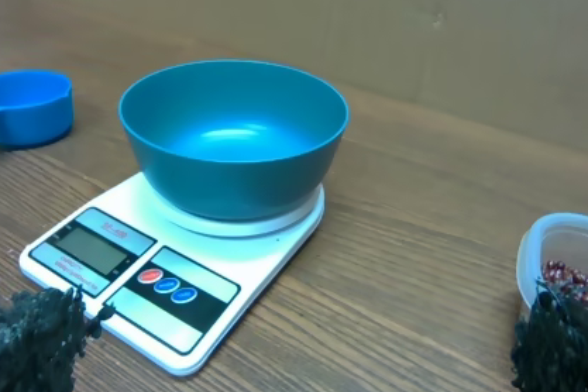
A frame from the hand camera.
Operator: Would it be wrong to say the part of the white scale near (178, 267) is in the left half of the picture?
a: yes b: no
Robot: b: no
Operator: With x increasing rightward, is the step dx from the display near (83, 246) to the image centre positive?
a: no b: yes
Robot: b: yes
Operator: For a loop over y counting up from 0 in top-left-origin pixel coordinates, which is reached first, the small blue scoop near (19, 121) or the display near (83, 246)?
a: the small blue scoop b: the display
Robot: a: the small blue scoop
